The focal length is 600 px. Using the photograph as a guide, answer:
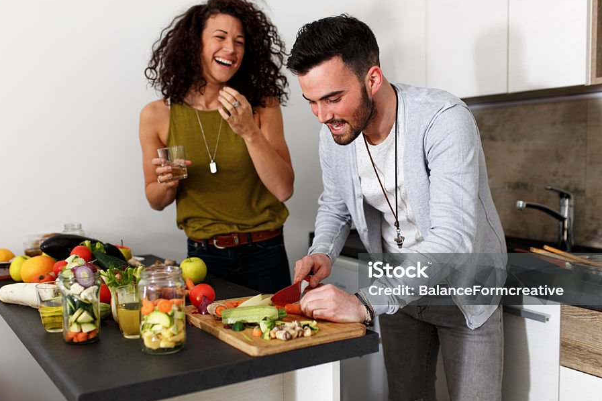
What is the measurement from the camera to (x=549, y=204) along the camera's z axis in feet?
8.21

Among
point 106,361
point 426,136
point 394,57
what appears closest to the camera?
point 106,361

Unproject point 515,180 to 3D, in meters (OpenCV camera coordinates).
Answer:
(0.93, -0.09, 2.62)

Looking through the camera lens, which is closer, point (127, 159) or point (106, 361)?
point (106, 361)

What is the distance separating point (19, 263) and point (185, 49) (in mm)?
930

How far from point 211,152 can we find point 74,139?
0.68m

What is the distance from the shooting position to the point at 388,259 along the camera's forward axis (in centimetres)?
189

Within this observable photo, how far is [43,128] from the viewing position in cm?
238

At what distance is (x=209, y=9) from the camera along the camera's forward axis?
2.14m

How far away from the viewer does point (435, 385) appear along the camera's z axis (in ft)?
7.10

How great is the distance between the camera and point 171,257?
2.72 m

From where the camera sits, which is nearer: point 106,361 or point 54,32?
point 106,361

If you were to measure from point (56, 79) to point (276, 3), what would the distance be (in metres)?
1.11

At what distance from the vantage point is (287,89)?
2984mm

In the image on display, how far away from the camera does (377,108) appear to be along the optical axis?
64.5 inches

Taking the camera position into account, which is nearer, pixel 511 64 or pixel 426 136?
pixel 426 136

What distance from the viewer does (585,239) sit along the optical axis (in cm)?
237

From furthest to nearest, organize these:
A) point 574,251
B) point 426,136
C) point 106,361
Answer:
point 574,251 > point 426,136 > point 106,361

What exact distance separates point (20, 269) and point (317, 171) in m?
1.60

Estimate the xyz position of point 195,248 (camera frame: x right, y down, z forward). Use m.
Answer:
(-0.39, 0.18, 2.18)

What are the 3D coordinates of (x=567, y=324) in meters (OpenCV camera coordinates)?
(0.76, 0.36, 1.72)

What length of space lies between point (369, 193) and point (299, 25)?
149 centimetres

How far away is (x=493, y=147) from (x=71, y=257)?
193 centimetres
